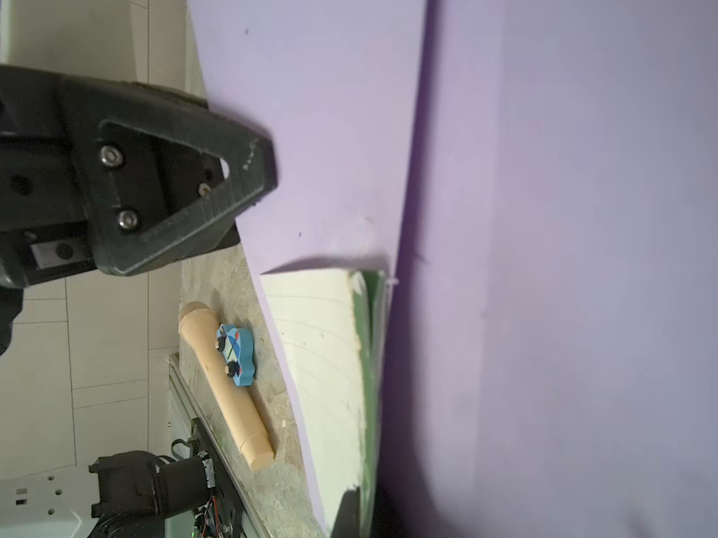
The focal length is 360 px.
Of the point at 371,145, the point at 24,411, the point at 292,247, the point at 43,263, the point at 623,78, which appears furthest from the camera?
the point at 24,411

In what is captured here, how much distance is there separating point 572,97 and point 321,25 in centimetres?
5.3

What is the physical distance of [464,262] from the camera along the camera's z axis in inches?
2.44

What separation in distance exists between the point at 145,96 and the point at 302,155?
6.6 cm

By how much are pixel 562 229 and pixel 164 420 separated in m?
0.87

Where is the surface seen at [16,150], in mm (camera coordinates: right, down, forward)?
(-116, -37, 124)

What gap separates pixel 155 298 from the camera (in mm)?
673

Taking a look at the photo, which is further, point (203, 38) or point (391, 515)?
point (203, 38)

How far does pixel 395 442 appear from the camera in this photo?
0.08m

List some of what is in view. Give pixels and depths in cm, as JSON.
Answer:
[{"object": "envelope", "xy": [635, 240], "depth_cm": 4.4}, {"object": "letter", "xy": [322, 362], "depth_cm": 9.7}]

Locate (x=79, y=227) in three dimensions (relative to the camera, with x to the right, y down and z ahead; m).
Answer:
(-0.109, -0.015, 0.141)

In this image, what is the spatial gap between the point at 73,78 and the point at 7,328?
0.15 m

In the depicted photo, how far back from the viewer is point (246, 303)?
39.6 centimetres

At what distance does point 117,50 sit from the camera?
159 mm

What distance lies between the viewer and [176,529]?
0.67m

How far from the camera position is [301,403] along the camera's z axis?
111 millimetres

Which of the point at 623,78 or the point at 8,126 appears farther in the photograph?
the point at 8,126

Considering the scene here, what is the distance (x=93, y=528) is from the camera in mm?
352
